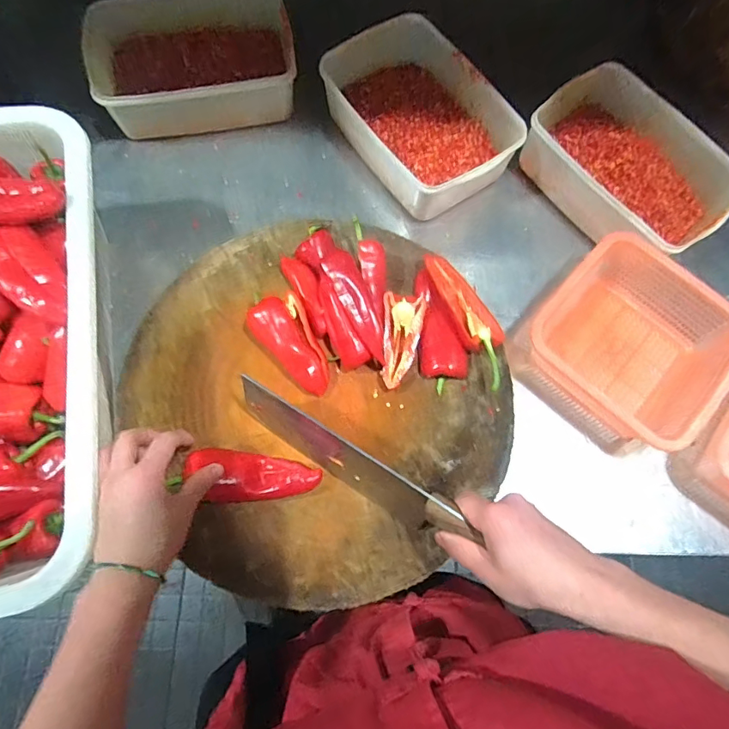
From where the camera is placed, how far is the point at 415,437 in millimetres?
517

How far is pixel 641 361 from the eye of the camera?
2.027 feet

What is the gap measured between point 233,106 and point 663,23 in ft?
2.408

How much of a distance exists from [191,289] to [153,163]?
261 millimetres

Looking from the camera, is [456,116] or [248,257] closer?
[248,257]

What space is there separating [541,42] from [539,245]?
1.905ft

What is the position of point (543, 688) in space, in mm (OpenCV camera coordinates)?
(107, 193, 285)

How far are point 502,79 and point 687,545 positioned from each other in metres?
0.967

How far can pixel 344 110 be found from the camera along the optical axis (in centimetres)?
63.7

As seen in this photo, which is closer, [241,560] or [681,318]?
[241,560]

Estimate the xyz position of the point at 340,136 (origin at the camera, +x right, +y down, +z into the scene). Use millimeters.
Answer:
(-35, -336, 712)

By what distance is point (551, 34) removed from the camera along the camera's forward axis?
95.7 centimetres

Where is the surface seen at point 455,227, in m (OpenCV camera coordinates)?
(0.128, -0.192, 0.674)

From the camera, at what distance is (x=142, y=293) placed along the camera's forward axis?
0.621 metres

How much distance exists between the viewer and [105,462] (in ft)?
1.340

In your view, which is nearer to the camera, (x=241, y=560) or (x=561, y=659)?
(x=561, y=659)

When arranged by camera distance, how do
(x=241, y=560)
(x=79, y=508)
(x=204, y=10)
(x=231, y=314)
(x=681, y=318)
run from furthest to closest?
(x=204, y=10) > (x=681, y=318) > (x=231, y=314) > (x=241, y=560) > (x=79, y=508)

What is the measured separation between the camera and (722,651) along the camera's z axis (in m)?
0.303

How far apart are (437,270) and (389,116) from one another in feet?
0.931

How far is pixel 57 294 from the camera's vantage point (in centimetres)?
45.2

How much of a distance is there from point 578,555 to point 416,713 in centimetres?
15.9

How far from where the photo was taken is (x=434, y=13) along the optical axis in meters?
1.007

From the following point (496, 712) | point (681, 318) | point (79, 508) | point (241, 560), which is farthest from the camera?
point (681, 318)
